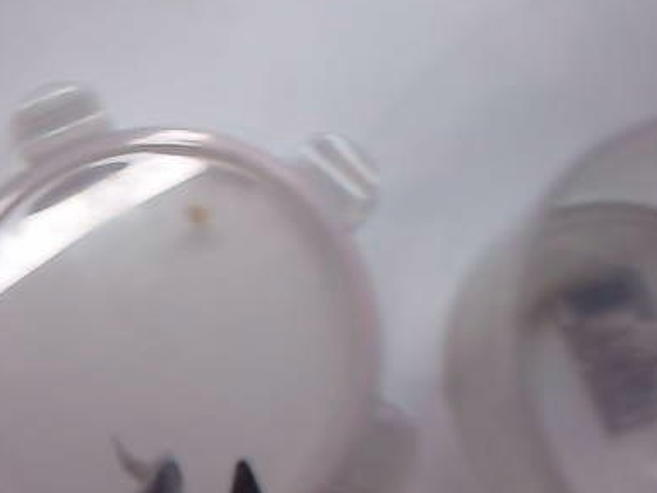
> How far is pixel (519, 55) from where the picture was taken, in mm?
332 mm
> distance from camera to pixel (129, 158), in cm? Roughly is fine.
29 cm
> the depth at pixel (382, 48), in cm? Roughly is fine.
32 cm
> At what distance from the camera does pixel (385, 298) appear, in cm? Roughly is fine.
30 cm
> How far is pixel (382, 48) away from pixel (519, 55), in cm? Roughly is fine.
6 cm
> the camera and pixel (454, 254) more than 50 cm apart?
no
